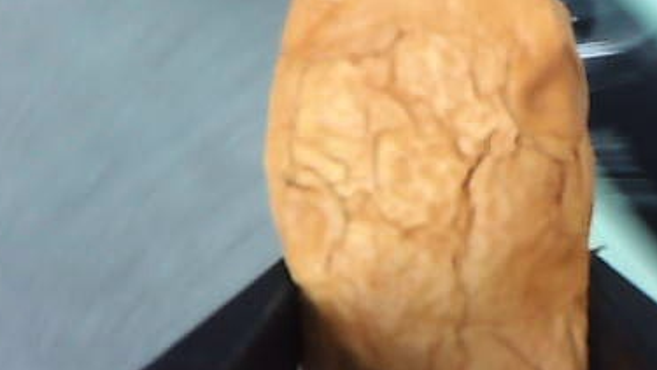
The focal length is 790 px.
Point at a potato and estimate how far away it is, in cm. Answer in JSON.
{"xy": [431, 160], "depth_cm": 10.6}
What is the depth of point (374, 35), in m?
0.112
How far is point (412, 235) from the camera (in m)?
0.106
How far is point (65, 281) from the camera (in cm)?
28.3
